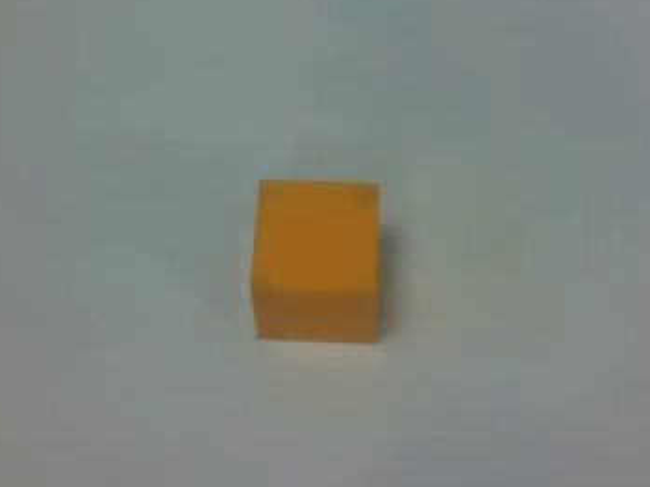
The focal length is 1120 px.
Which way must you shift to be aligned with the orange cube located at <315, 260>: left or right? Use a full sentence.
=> From the hand's current position, the orange cube located at <315, 260> is to the right.
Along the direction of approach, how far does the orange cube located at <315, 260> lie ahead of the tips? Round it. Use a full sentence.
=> Along the tool axis, the orange cube located at <315, 260> sits beyond the tool tip by 21 centimetres.
